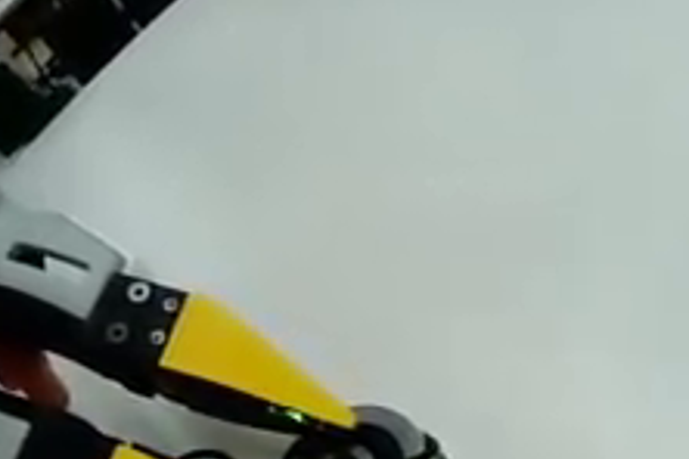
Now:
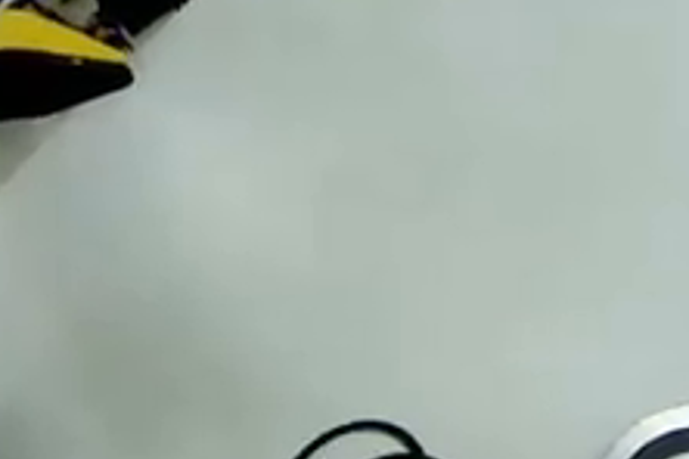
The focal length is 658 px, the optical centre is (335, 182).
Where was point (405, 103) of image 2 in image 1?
[249, 167]
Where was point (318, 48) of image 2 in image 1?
[195, 115]
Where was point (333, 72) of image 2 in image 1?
[203, 139]
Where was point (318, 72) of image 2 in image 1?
[192, 139]
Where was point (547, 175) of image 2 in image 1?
[338, 227]
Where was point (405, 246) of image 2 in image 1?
[229, 290]
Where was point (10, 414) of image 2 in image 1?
out of view
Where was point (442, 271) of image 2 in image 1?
[251, 310]
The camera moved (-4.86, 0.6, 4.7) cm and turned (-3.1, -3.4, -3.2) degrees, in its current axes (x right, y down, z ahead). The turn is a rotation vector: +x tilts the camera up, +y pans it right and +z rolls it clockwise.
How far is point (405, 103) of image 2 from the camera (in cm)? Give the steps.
Same point in image 1: (249, 167)
Lens distortion: small
Corrected for the turn = (249, 167) rotated by (3.1, 3.4, 3.2) degrees = (290, 128)
Shift in x = 290 - 405 = -115 px
Pixels from centre = 290 - 335 = -45 px
Depth = (focal length * move right - pixels from centre * move ahead) / shift = (658 * (-4.86) - (-45) * 4.7) / (-115) = (-3197.88 - (-211.5)) / (-115) = -2986.38 / (-115) = 26.0 cm
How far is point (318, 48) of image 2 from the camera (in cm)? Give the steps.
Same point in image 1: (195, 115)
Lens distortion: small
Corrected for the turn = (195, 115) rotated by (3.1, 3.4, 3.2) degrees = (239, 73)
Shift in x = 239 - 318 = -79 px
Pixels from centre = 239 - 335 = -96 px
Depth = (focal length * move right - pixels from centre * move ahead) / shift = (658 * (-4.86) - (-96) * 4.7) / (-79) = (-3197.88 - (-451.2)) / (-79) = -2746.68 / (-79) = 34.8 cm
